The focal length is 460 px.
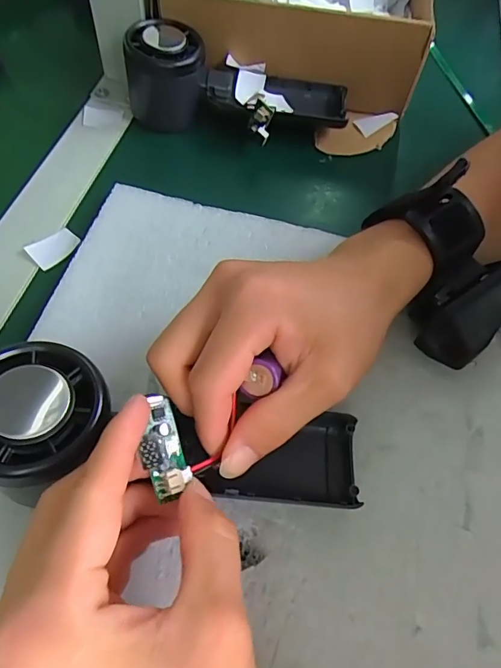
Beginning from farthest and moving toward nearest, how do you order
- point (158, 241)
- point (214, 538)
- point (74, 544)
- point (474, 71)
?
point (474, 71) > point (158, 241) > point (214, 538) > point (74, 544)

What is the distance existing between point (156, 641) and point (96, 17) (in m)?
0.400

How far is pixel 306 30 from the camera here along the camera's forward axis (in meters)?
0.328

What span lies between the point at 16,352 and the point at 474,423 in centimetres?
22.2

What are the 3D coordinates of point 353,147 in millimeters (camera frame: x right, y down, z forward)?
(80, -145, 354)

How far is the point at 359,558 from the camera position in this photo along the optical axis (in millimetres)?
205

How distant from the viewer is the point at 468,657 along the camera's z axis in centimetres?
18.7

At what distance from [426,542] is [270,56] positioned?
0.359 m

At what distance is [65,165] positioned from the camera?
12.70 inches

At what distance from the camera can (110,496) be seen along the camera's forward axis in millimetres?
138

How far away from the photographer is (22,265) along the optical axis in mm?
278

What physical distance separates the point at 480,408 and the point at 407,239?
100mm

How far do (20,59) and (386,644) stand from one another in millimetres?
563

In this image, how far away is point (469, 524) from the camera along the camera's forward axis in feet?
0.701

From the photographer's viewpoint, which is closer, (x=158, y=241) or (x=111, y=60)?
(x=158, y=241)

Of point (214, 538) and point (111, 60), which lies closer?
point (214, 538)

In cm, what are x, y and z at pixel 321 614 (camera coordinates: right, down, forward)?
(3.0, 11.9, 19.3)

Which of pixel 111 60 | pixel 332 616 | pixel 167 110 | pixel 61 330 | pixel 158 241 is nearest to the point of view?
pixel 332 616

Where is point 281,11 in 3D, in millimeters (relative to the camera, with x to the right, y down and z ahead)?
(21, -223, 315)

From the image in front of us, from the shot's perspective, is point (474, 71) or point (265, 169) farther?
point (474, 71)

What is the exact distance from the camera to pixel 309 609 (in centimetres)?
19.3

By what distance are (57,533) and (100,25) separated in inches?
14.47

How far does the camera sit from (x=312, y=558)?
0.204m
